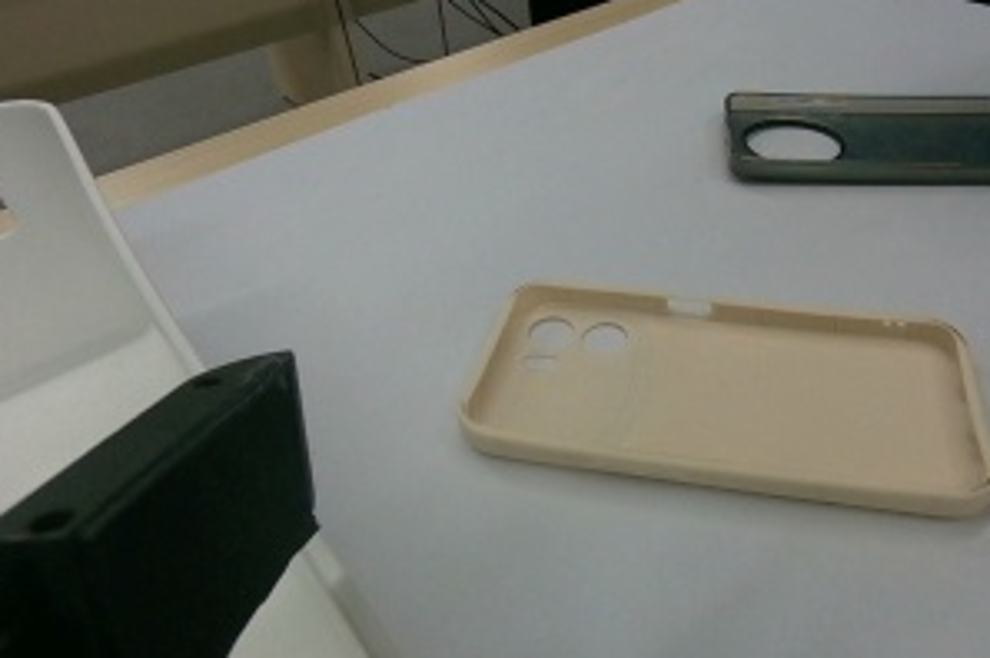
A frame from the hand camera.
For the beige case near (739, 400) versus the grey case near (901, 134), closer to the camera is the beige case.
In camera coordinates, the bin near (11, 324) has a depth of 10 in.
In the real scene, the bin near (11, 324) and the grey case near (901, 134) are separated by 16 in, point to point.
